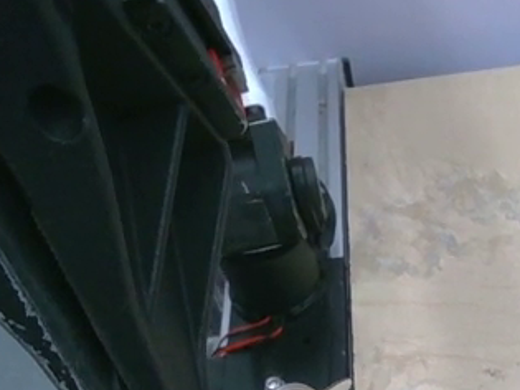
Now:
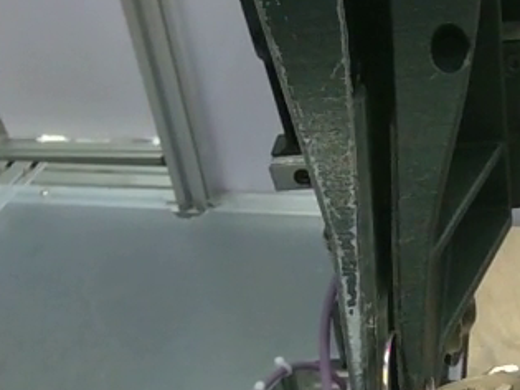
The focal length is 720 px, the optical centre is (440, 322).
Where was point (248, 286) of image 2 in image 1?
hidden
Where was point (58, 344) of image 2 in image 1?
out of view
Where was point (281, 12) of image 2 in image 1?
moved
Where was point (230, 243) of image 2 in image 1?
hidden
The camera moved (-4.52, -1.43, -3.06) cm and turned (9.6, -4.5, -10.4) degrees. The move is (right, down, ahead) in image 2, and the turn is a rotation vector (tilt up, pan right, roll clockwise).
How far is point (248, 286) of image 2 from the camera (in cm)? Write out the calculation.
In image 1: hidden, so can't triangulate
Depth by eye ≈ 66.7 cm
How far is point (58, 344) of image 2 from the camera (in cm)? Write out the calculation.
In image 1: out of view, so can't triangulate
Depth by eye ≈ 61.2 cm
